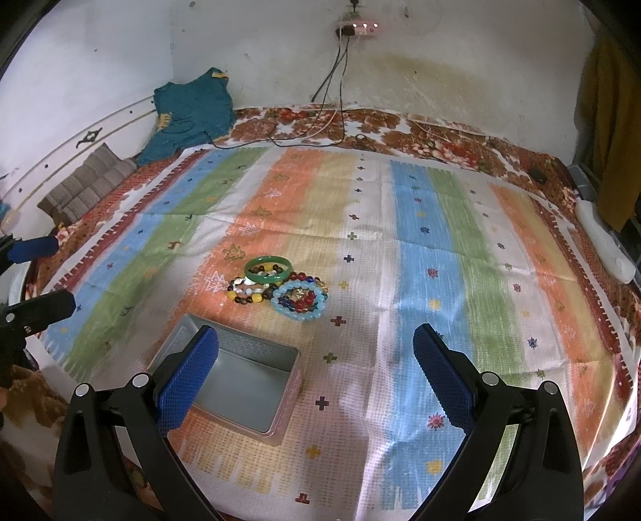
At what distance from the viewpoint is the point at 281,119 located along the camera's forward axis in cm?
88.3

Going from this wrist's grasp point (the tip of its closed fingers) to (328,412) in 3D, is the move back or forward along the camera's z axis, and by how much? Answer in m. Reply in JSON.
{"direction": "forward", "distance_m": 0.093}

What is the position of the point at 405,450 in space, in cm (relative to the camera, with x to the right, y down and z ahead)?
(9.1, 19.9, 19.2)

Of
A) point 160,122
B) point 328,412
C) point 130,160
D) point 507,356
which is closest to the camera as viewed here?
point 328,412

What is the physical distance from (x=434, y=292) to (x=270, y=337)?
0.25 metres

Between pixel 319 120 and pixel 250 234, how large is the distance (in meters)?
0.67

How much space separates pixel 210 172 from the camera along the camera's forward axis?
0.62m

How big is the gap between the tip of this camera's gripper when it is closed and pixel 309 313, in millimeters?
194

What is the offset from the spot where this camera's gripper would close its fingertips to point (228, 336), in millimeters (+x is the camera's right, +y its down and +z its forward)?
(-99, 43, 115)

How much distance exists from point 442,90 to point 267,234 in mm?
933

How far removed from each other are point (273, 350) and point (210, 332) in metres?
0.14

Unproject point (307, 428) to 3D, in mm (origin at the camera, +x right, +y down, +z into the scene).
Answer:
(-12, 172, 213)

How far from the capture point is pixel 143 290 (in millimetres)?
328

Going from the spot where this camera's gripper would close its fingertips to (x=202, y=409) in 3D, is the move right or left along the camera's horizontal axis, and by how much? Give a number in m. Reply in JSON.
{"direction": "left", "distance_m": 0.103}

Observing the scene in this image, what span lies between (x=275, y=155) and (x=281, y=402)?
661mm

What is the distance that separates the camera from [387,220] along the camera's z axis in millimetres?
463

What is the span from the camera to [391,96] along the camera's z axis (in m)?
0.83

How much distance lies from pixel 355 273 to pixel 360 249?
0.06 meters

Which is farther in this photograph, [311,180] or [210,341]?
[311,180]

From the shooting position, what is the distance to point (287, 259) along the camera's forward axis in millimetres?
382

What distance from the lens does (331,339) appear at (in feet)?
0.96

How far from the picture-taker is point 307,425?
21.5 centimetres

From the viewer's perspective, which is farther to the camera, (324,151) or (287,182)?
(324,151)

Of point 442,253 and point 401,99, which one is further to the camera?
point 401,99

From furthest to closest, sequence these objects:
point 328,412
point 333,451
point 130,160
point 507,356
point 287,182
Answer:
point 130,160 > point 287,182 > point 507,356 > point 328,412 > point 333,451

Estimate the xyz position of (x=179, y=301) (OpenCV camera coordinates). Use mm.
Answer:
(-208, 58, 319)

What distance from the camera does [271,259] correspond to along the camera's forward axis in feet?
1.27
